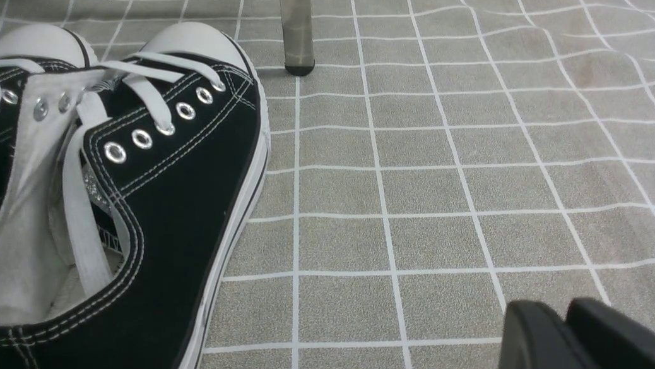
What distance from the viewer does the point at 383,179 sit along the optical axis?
0.340 meters

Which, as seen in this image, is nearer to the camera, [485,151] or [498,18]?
[485,151]

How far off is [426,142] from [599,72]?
16.5cm

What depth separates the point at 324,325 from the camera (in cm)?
26.1

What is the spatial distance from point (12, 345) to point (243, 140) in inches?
6.86

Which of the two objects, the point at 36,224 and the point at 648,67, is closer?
the point at 36,224

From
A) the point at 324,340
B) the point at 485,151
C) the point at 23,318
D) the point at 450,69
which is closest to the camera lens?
the point at 23,318

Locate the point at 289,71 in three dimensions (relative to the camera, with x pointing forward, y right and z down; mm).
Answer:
(427, -28, -84)

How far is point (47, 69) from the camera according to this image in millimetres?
313

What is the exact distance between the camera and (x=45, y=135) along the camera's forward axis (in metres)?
0.235

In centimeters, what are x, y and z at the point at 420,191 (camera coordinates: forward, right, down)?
(33.3, 5.4, 0.4)

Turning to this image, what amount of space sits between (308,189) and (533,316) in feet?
0.758

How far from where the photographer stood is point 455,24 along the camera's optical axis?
491 mm

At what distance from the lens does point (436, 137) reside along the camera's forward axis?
37.2 centimetres

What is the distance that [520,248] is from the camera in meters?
0.300

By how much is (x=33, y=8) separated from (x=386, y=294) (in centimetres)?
41.0

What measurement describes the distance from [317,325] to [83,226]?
0.361 ft

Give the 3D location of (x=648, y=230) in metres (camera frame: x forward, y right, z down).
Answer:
(0.311, 0.172, 0.025)

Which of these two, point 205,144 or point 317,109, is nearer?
point 205,144

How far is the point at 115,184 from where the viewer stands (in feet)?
0.766

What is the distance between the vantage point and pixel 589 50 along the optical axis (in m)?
0.460

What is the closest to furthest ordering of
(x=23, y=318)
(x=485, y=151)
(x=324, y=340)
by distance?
(x=23, y=318)
(x=324, y=340)
(x=485, y=151)

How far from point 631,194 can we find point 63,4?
18.33 inches
